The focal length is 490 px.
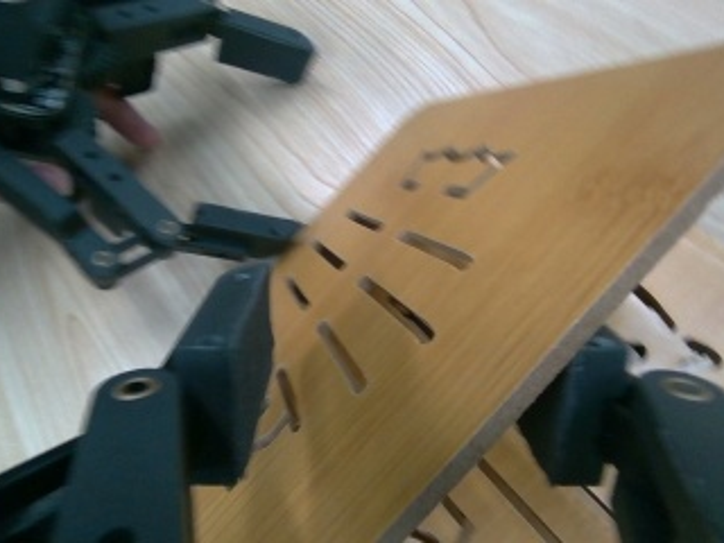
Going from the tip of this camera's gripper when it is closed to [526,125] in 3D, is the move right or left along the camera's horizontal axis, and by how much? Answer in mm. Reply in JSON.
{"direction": "right", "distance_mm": 29}

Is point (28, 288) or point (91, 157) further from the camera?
point (28, 288)

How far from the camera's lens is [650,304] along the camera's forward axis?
0.469ft

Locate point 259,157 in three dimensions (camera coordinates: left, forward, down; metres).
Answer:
(0.046, 0.218, -0.051)

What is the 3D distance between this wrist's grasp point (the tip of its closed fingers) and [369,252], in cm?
1.7

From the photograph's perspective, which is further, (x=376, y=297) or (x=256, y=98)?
(x=256, y=98)

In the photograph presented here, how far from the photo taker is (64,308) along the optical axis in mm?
226

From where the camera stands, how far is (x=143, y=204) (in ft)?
0.513

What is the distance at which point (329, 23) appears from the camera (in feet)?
0.760

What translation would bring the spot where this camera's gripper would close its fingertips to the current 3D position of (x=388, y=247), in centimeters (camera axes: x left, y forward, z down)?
(-0.3, 0.5, -1.2)

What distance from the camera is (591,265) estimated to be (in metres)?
0.067

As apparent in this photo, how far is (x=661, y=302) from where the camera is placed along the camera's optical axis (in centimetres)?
14.2

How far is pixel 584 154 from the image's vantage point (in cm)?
8.1

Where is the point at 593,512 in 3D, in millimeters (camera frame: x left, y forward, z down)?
(-52, 113, 54)

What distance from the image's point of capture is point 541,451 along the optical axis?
78mm

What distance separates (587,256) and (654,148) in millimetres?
19

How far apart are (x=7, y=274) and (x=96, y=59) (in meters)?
0.142

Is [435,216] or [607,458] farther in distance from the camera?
[435,216]

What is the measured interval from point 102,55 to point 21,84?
0.111 feet

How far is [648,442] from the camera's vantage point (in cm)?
6.2

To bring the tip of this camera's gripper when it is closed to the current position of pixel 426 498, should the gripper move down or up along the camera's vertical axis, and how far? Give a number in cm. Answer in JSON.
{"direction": "down", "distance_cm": 2.3}

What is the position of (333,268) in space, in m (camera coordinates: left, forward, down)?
(0.008, 0.142, -0.001)

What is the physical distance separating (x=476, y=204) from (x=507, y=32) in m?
0.137

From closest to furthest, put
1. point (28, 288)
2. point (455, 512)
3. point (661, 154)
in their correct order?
point (661, 154)
point (455, 512)
point (28, 288)

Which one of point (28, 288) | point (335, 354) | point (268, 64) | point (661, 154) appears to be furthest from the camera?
point (28, 288)

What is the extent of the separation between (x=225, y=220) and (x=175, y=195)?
0.068 metres

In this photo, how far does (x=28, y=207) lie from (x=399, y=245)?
117 millimetres
